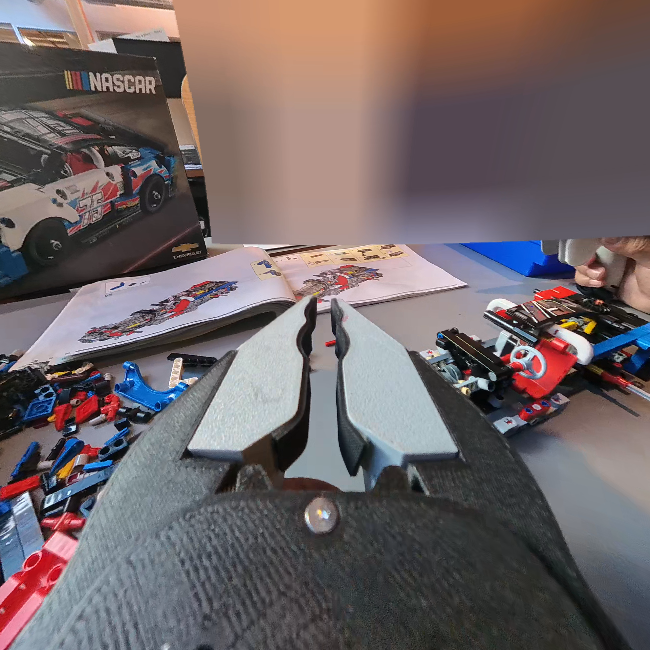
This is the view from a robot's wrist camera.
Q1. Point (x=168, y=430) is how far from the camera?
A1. Depth: 0.069 metres.

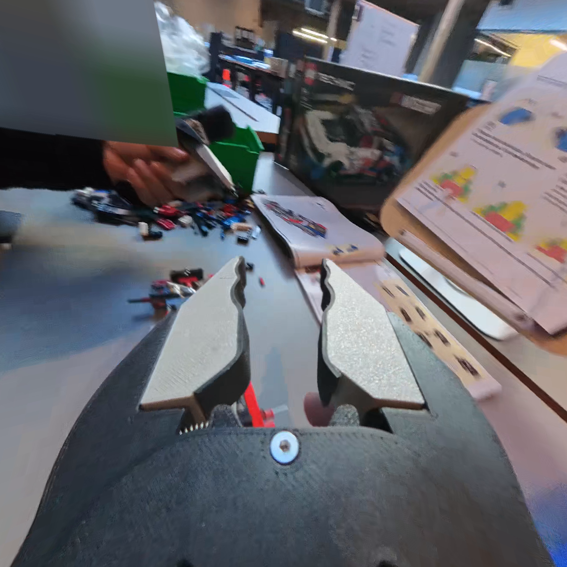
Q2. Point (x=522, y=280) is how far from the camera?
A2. Depth: 0.308 metres.

